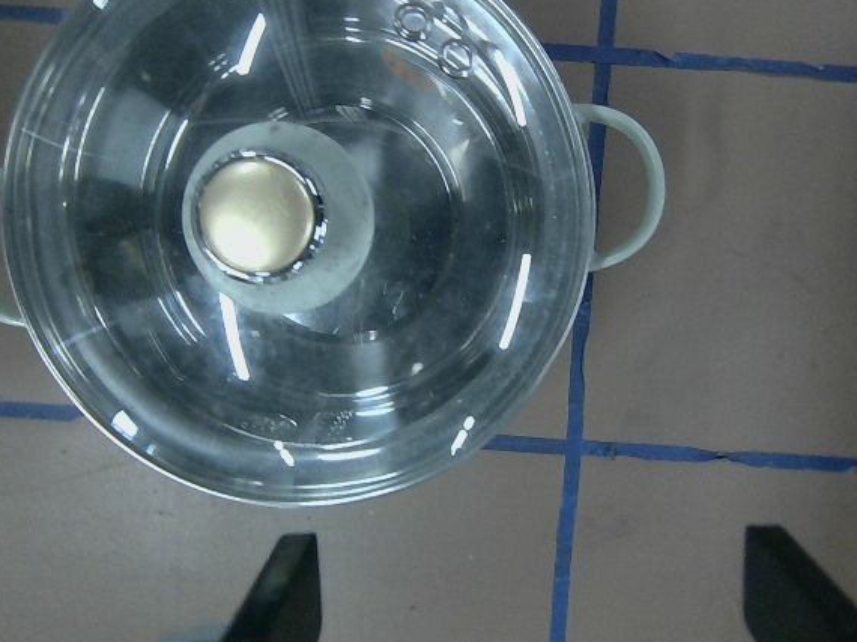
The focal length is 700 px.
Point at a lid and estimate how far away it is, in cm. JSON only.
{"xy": [299, 187], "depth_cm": 22.5}
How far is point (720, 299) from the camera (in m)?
0.421
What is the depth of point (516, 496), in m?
0.429
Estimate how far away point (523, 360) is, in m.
0.294
